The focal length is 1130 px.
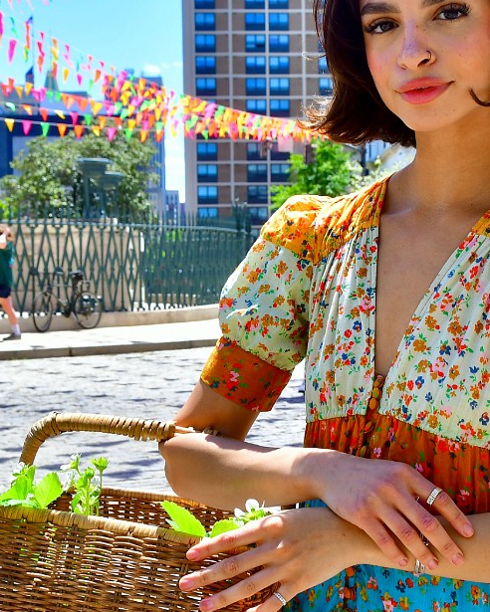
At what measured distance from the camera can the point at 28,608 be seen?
1408 millimetres

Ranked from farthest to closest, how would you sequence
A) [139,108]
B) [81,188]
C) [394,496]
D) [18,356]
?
[81,188]
[139,108]
[18,356]
[394,496]

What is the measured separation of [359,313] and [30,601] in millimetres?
565

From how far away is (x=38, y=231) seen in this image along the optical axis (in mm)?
21847

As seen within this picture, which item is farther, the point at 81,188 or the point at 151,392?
the point at 81,188

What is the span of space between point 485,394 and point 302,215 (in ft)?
1.44

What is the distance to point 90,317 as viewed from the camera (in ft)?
65.7

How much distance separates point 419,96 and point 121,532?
26.8 inches

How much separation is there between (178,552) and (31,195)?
6078 centimetres

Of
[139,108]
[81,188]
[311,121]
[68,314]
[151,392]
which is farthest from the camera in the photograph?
[81,188]

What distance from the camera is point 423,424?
1415 millimetres

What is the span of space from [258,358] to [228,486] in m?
0.22

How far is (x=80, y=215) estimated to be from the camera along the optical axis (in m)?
25.5

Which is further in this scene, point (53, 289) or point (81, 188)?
point (81, 188)

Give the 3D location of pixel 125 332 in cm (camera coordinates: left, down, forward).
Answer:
(199, 45, 1896)

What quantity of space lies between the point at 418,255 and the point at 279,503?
38 centimetres

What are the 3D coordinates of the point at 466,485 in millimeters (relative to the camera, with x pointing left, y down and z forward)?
(-277, 224, 1401)

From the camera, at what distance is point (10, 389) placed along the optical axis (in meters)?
11.9

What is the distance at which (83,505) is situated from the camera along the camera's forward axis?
153 centimetres

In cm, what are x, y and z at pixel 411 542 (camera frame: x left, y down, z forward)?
(-19, 27, 129)

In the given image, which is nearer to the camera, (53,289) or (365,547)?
(365,547)

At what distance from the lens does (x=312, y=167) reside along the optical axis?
65959 millimetres

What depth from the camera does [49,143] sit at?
66.8m
